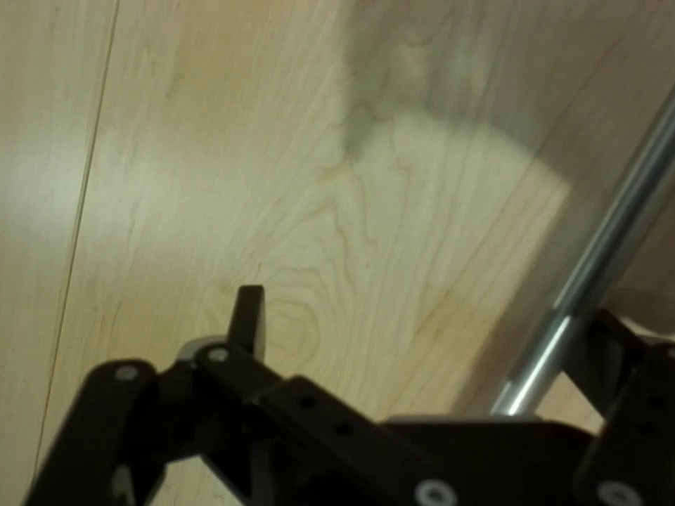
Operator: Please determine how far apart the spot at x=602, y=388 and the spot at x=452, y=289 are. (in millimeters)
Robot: 68
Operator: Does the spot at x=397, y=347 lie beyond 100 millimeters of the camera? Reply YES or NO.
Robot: YES
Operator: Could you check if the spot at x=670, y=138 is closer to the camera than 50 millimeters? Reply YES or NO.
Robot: NO
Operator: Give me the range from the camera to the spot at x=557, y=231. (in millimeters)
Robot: 169
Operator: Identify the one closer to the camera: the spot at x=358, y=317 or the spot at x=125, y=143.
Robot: spot at x=358, y=317
